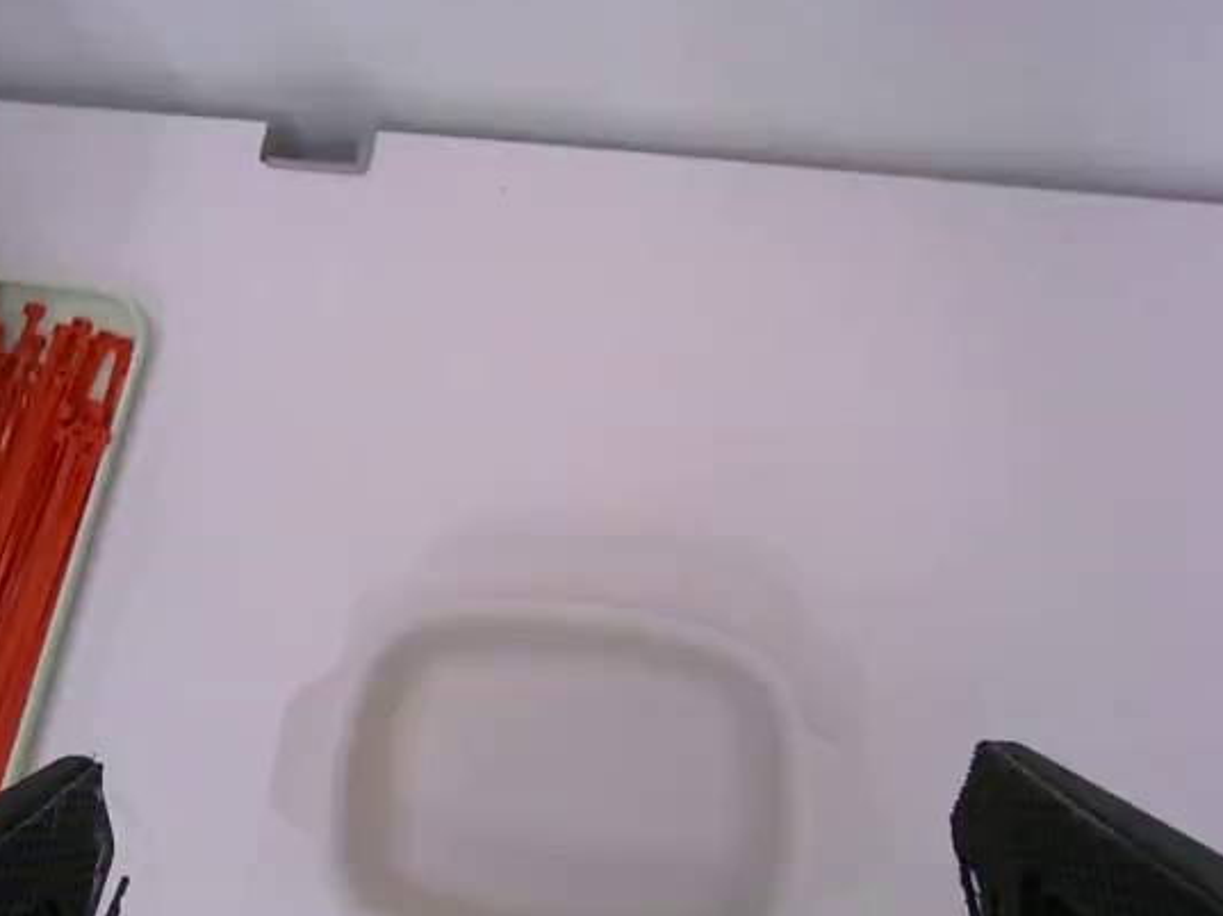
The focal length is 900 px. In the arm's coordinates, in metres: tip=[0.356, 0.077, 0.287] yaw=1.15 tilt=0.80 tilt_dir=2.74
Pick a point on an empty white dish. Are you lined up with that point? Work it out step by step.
Empty white dish: at (577, 769)
Spot straight below the gripper: (556, 798)
Gap right in the image ~ 0.010 m
Gap up in the image ~ 0.012 m
Image right, in the arm's axes = (cos(yaw), sin(yaw)) = (cos(1.15), sin(1.15)) = (0.408, 0.913)
Image up, in the arm's axes = (-sin(yaw), cos(yaw)) = (-0.913, 0.408)
Move = gap right * image right + gap up * image up = 0.010 * (0.408, 0.913) + 0.012 * (-0.913, 0.408) = (-0.007, 0.014) m
Goal = tip + move = (0.356, 0.077) + (-0.007, 0.014) = (0.349, 0.091) m
Length of the move = sqrt((-0.007)**2 + 0.014**2) = 0.016 m
Lined up (within 0.02 m)? 0.016 < 0.02, so yes
